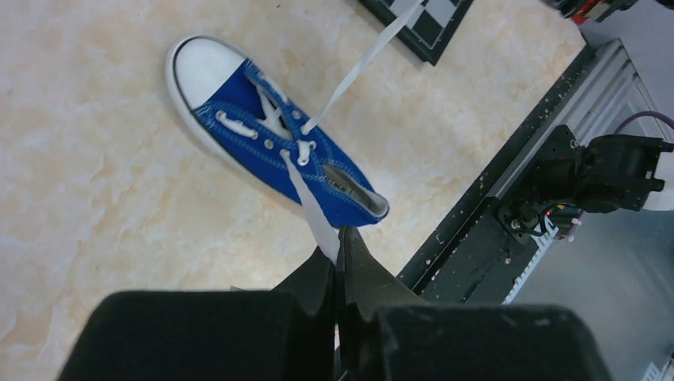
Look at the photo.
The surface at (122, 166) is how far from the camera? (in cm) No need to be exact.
I'd say 32 cm.
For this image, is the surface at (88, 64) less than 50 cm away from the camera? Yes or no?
Yes.
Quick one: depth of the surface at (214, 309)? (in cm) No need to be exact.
3 cm.
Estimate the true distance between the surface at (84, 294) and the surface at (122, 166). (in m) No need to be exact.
About 0.12 m apart.
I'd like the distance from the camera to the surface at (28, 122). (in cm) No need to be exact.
The camera is 29 cm from the surface at (28, 122).
